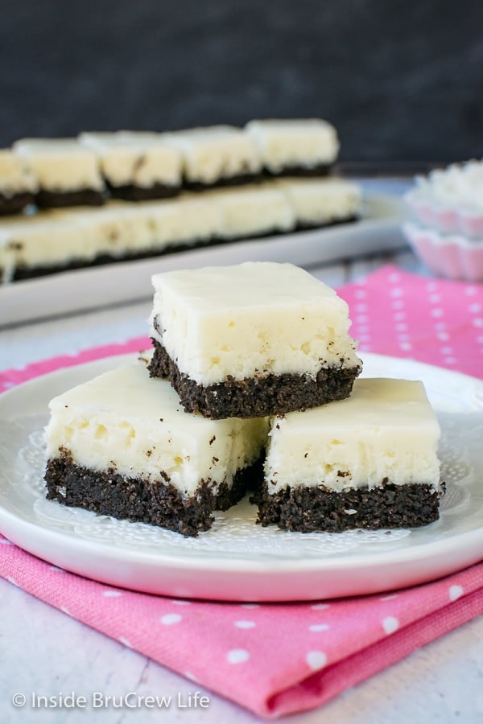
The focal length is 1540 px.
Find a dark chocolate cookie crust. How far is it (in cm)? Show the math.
Position in the image: (144, 495)
Opposite edges: (46, 483), (255, 488)
Apparent span = √((255 - 46)² + (488 - 483)²) = 209 px
Actual span ≈ 5.2 cm
Depth = focal length × actual span / apparent span = 1540 × 5.2 / 209 = 38.3 cm
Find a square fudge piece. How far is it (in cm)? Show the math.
Position in the image: (146, 454)
Opposite edges: (45, 431), (259, 478)
Apparent span = √((259 - 45)² + (478 - 431)²) = 219 px
Actual span ≈ 5.5 cm
Depth = focal length × actual span / apparent span = 1540 × 5.5 / 219 = 38.7 cm
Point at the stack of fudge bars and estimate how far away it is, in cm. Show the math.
Position in the image: (248, 417)
Opposite edges: (51, 407), (438, 426)
Apparent span = √((438 - 51)² + (426 - 407)²) = 387 px
Actual span ≈ 9.6 cm
Depth = focal length × actual span / apparent span = 1540 × 9.6 / 387 = 38.2 cm
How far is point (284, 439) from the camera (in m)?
0.372
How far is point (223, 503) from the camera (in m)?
0.386
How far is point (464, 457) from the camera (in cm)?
40.8
